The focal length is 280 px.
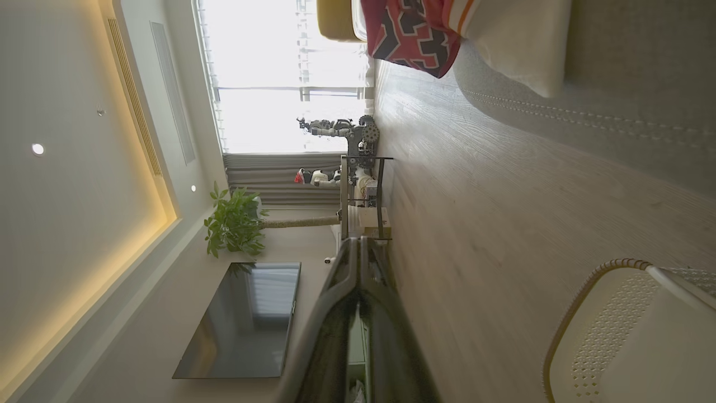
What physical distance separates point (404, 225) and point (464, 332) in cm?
109.8

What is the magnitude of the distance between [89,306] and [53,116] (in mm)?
1617

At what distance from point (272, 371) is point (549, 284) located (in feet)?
6.826

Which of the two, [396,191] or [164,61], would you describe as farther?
[164,61]

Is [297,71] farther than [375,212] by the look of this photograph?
Yes

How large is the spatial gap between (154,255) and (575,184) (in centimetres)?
377.4

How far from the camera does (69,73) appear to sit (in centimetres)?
234.2

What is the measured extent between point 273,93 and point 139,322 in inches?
122.48

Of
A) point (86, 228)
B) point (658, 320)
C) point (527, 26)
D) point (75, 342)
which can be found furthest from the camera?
point (86, 228)

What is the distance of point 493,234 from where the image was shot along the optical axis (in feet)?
3.009

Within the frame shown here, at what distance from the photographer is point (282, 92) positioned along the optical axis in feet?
12.778

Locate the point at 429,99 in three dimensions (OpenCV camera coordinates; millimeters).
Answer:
(403, -562, 1541)

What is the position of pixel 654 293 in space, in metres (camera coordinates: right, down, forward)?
(0.382, 0.118, 0.343)

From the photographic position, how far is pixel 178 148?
12.109 ft

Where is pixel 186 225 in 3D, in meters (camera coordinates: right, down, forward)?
(-2.306, 0.328, 3.777)

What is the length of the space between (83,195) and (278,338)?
7.208 feet

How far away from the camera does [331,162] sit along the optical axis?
408.9 cm

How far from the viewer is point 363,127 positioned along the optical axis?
3.451 meters

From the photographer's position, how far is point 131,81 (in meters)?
2.919

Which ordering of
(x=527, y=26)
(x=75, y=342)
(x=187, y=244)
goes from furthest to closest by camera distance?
(x=187, y=244) → (x=75, y=342) → (x=527, y=26)

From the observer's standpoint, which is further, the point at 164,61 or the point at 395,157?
the point at 164,61

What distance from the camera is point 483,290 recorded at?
987 millimetres

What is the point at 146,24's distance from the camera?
3.097 meters
